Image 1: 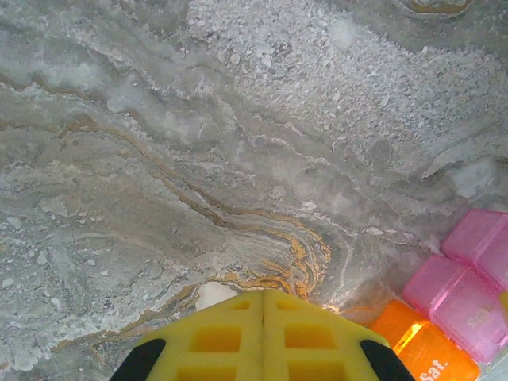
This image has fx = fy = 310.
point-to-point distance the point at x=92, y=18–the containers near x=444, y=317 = 7in.
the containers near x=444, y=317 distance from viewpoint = 5in.
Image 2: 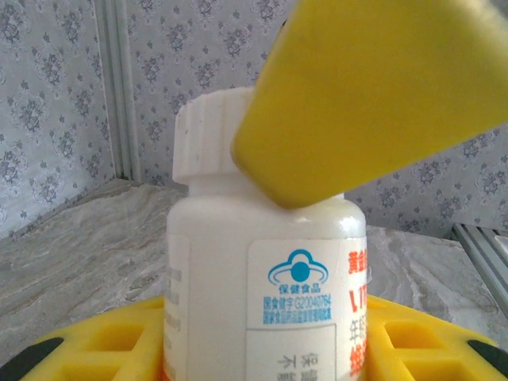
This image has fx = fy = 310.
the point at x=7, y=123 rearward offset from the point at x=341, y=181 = 16in.
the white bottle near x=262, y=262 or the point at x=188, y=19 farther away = The point at x=188, y=19.
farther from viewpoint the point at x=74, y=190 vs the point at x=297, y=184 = The point at x=74, y=190.
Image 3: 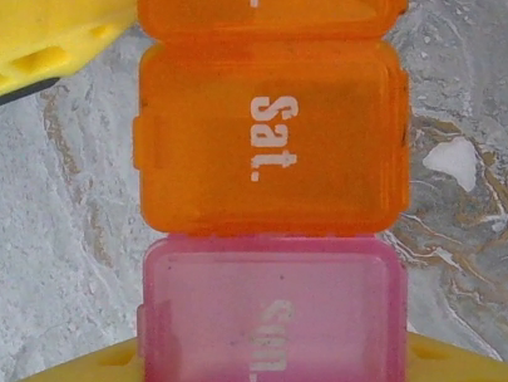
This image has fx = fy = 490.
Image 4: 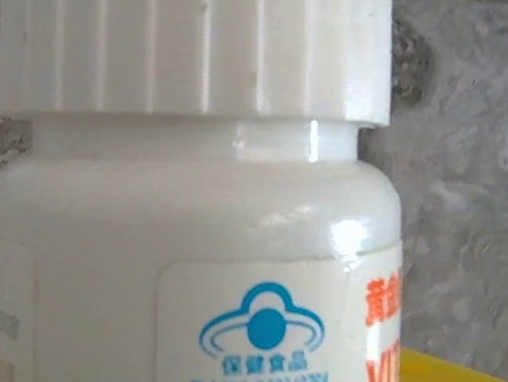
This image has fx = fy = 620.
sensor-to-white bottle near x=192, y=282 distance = 2in.
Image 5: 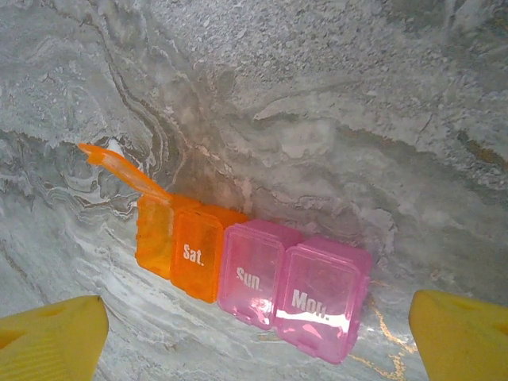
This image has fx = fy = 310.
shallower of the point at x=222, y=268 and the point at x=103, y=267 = The point at x=222, y=268.
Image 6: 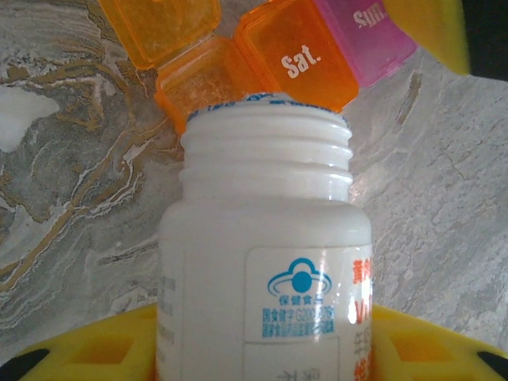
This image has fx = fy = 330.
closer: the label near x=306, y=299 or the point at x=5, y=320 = The label near x=306, y=299.
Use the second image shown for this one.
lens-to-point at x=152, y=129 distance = 27in.
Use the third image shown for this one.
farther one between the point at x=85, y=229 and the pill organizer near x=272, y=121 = The point at x=85, y=229.
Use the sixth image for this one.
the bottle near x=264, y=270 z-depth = 2in.
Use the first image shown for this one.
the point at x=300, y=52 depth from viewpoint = 5in.
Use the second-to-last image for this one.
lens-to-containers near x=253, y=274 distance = 5in.
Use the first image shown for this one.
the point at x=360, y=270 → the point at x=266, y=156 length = 3in.
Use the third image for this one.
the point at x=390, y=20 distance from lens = 3in.
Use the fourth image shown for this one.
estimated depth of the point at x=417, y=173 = 15in.
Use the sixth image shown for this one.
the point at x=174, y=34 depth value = 3in.
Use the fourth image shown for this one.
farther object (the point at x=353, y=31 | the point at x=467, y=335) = The point at x=467, y=335.
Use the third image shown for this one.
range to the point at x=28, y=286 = 10in.
